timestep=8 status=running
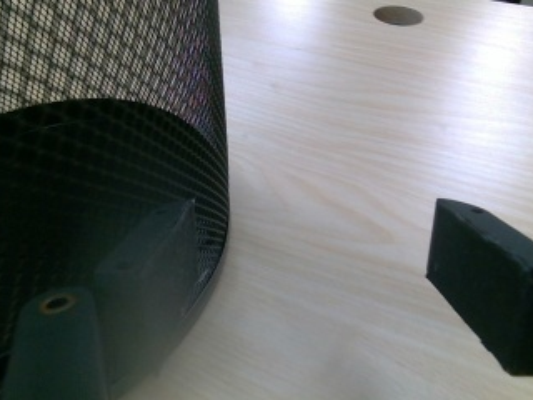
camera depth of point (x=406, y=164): 9 in
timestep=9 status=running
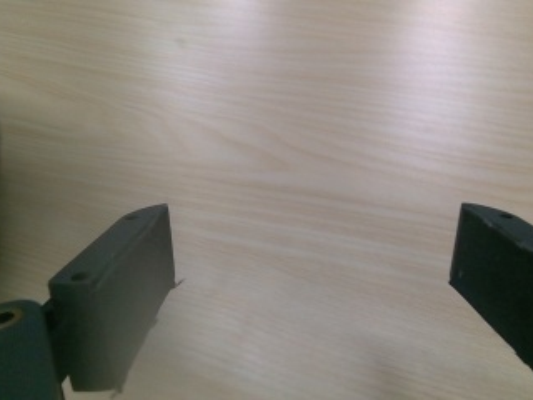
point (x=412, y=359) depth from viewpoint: 5 in
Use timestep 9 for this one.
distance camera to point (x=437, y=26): 11 in
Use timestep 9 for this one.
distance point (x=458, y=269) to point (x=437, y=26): 10 in
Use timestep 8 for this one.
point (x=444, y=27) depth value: 13 in
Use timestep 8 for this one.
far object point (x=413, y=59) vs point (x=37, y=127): point (x=413, y=59)
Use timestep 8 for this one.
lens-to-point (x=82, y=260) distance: 4 in
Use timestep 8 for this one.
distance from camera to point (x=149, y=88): 4 in
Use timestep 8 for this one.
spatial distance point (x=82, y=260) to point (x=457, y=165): 8 in
